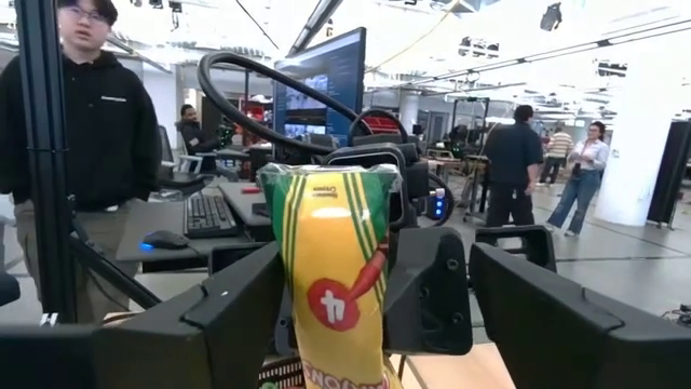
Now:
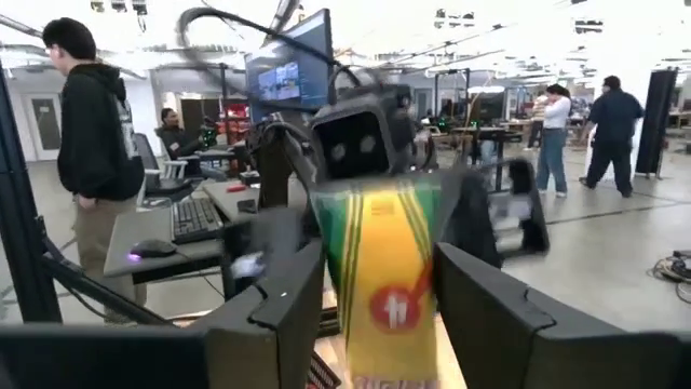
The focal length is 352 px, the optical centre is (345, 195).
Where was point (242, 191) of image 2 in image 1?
[257, 194]
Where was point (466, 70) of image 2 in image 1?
[486, 100]
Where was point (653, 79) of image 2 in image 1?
[673, 129]
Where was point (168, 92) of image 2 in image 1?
[191, 88]
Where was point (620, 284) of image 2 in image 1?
hidden
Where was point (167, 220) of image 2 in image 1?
[181, 214]
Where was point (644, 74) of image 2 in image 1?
[665, 122]
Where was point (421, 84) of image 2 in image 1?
[439, 108]
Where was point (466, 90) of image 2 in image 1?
[484, 118]
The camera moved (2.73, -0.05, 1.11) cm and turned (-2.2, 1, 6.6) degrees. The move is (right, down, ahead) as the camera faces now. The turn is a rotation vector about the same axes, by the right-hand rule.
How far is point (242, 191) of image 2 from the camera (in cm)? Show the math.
Match in image 1: (257, 194)
Lens distortion: small
With the camera's turn undone = (257, 194) rotated by (2.2, -1, -6.6) degrees = (250, 191)
Parallax in x = 250 - 242 = 8 px, too small to triangulate
Estimated depth ≈ 133.9 cm
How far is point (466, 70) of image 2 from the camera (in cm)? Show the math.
Match in image 1: (486, 100)
Lens distortion: small
With the camera's turn undone = (486, 100) rotated by (2.2, -1, -6.6) degrees = (468, 71)
Parallax in x = 468 - 466 = 2 px, too small to triangulate
Estimated depth ≈ 519.3 cm
